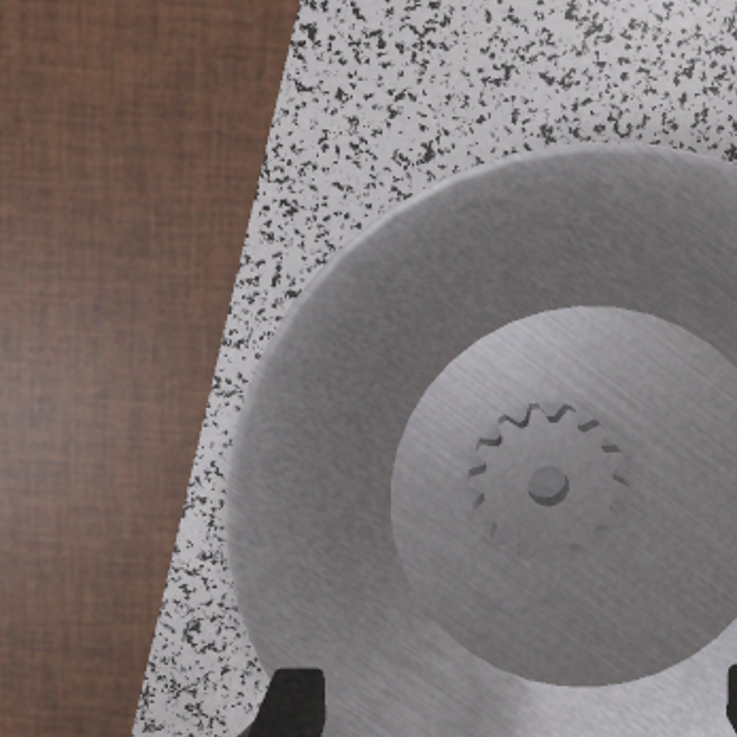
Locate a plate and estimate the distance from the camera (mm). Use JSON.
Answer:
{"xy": [716, 538], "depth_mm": 236}

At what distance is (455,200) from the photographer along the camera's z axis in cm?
21.2

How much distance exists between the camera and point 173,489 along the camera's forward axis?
0.255 metres

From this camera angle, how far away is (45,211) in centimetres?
24.6

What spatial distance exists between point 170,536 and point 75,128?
122 mm

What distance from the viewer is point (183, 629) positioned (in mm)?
261

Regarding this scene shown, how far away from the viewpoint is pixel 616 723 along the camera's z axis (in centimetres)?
24.4

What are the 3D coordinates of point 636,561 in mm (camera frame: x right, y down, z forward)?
(79, 57, 240)

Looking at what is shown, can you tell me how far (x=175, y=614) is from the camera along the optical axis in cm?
26.1

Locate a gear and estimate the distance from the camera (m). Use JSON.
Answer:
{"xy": [561, 508], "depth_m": 0.231}

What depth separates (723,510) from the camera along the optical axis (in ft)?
0.770

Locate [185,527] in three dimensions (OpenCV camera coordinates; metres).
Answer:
(-0.054, 0.048, 0.256)

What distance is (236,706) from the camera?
26.4 centimetres
